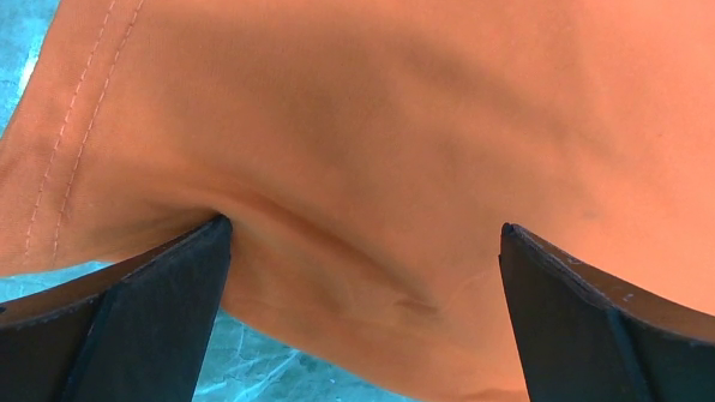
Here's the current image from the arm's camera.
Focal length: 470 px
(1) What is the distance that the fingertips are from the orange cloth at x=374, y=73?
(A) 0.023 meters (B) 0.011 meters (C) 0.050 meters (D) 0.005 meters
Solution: (C) 0.050 meters
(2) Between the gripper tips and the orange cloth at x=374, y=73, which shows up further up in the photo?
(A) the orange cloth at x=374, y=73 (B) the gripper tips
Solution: (A) the orange cloth at x=374, y=73
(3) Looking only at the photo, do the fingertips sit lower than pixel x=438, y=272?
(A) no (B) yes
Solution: (A) no
